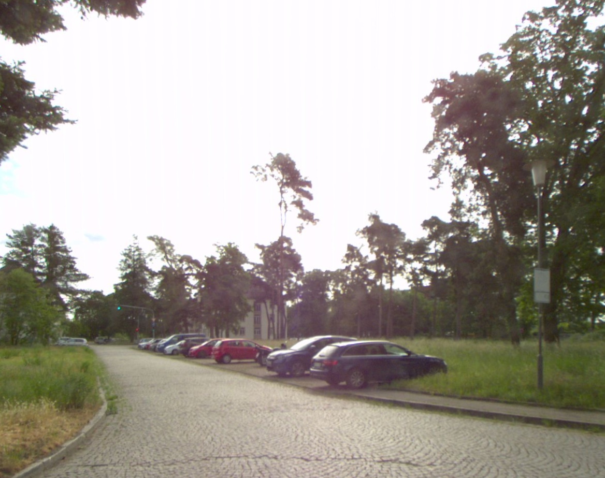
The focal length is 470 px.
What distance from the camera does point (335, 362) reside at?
44.7 feet

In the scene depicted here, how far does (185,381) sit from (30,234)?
75.7 metres

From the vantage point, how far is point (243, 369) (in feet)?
75.0

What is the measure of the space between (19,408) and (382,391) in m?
9.18

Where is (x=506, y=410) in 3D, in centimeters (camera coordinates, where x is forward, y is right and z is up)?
(974, 441, -368)

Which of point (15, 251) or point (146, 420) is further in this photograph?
point (15, 251)

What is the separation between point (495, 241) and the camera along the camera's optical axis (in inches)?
1220

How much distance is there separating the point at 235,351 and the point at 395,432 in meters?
20.9

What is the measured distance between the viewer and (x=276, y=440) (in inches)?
277

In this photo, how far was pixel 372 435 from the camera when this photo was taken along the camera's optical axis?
23.8 feet

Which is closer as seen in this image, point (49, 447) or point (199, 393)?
point (49, 447)

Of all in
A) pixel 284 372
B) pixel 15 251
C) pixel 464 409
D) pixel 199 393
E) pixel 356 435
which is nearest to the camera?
pixel 356 435

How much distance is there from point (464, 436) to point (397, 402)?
4.13 m

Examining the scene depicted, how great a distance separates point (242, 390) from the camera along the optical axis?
14.0 meters

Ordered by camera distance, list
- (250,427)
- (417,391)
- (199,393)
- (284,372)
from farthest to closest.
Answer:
(284,372) → (199,393) → (417,391) → (250,427)

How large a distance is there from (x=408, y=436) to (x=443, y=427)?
1.25 meters

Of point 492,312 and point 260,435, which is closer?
point 260,435

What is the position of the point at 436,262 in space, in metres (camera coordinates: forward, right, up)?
(70.78, 19.67, -3.78)

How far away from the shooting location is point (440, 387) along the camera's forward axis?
12199mm

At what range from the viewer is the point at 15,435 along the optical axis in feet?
21.6

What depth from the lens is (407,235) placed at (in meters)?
77.3

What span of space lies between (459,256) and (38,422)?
6768cm

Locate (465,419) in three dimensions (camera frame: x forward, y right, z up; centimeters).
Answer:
(920, 335, -367)
